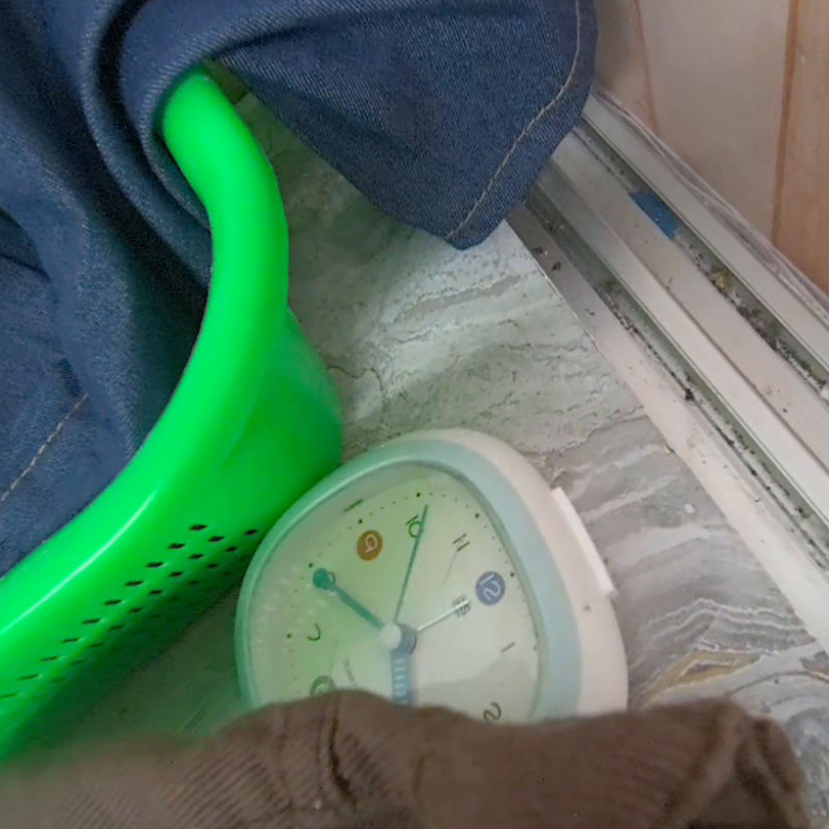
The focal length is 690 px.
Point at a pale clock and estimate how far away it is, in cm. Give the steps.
Pixel: (432, 581)
Edges: (253, 562), (609, 581)
Span in the image = √((609 - 253)² + (581 - 562)²) = 357 px
Physical span ≈ 9.6 cm
Depth = focal length × physical span / span in the image = 690 × 9.6 / 357 = 18.6 cm
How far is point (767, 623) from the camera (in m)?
0.174
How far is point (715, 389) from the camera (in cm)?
21.8
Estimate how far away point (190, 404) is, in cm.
13.1
